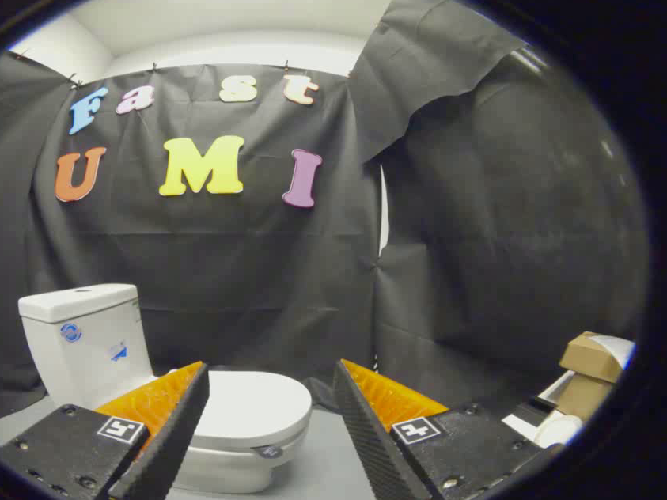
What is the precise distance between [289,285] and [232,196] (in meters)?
0.561

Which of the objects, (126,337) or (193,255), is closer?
(126,337)

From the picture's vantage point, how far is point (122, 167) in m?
0.884

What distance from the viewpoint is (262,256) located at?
45.71 inches

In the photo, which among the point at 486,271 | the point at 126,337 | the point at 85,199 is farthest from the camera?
the point at 85,199

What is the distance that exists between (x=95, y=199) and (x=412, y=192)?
1479mm

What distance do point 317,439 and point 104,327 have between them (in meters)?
0.969

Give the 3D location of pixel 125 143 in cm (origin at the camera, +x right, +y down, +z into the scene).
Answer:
(-102.7, -68.9, 88.1)

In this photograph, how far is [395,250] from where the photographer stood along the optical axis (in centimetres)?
109.0

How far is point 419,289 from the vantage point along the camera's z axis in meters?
0.929

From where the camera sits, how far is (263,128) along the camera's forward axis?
1.085 meters

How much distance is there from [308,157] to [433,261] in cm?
78.8

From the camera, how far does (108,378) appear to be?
0.325 m

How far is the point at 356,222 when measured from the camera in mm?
1201

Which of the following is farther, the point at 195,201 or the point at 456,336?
the point at 195,201

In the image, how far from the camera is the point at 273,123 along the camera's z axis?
1097 millimetres

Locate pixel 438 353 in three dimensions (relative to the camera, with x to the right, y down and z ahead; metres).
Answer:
(0.398, 0.401, 0.783)
